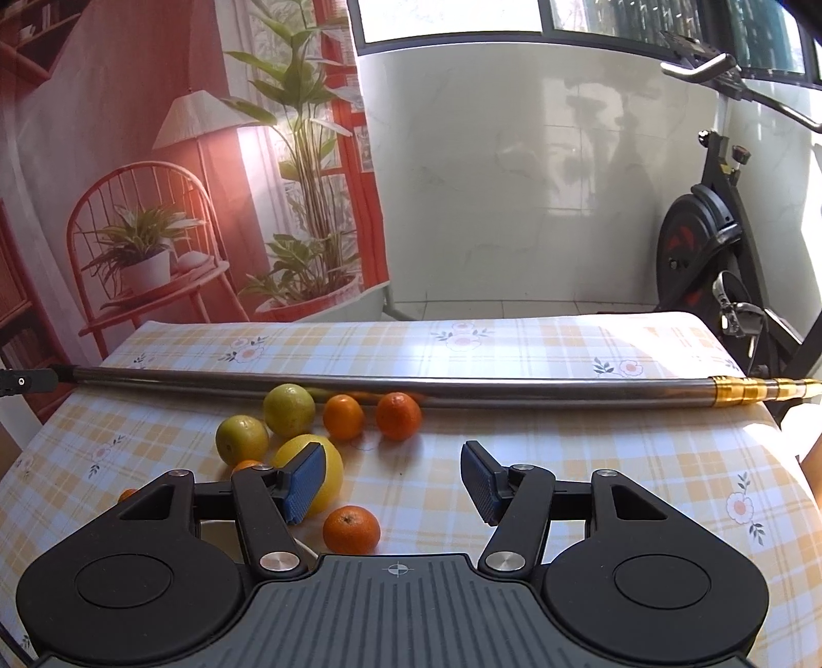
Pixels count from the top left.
Input: Moving the long steel pipe at column 720, row 390 the greatest distance sideways to touch a side border, which border, right or left, would it touch?
[A] right
[B] left
Output: [B]
Input: Sliding the small orange at column 343, row 418 straight sideways in the image until it meets the long steel pipe at column 720, row 390, which direction would it travel: right or left?
[A] left
[B] right
Output: [B]
